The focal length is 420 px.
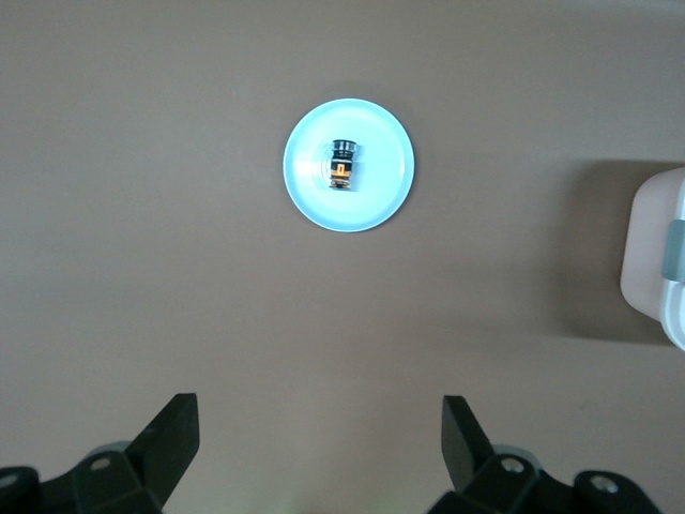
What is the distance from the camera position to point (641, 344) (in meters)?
0.603

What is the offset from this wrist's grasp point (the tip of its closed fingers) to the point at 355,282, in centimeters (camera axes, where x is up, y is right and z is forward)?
(3.1, 2.6, 46.3)

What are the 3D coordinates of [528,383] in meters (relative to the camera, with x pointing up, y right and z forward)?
(-0.185, 0.276, 0.625)

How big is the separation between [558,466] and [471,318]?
274 mm

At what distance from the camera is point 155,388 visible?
68.0cm

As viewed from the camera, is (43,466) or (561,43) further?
(43,466)

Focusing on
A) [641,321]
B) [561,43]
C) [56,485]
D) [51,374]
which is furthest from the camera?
[51,374]

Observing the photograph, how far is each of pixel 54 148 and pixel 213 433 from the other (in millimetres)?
518

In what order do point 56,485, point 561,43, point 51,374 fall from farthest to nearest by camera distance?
1. point 51,374
2. point 561,43
3. point 56,485

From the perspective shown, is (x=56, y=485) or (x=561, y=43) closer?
(x=56, y=485)

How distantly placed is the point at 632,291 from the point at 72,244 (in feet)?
2.729

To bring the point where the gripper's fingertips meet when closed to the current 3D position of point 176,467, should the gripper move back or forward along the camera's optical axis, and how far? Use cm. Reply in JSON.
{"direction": "back", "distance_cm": 3.2}

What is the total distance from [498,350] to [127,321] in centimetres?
58.5

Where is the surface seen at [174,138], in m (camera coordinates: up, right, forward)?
(0.185, -0.257, 0.620)

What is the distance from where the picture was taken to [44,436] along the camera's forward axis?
710 mm

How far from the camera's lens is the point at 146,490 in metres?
0.089

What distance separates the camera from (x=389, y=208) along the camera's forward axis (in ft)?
1.955

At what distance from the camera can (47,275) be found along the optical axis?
66.9 cm

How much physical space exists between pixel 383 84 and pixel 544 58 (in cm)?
22.0

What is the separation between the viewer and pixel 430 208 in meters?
0.603

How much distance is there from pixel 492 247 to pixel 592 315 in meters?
0.177

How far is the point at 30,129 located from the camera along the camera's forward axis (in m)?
0.638

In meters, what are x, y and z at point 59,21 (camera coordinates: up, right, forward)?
(0.355, -0.425, 0.612)

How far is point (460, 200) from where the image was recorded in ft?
1.960

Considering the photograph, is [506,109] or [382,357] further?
[382,357]

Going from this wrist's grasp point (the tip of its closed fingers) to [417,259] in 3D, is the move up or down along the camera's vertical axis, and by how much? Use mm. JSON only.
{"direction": "up", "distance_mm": 65}

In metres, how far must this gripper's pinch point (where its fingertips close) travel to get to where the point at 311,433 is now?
0.548
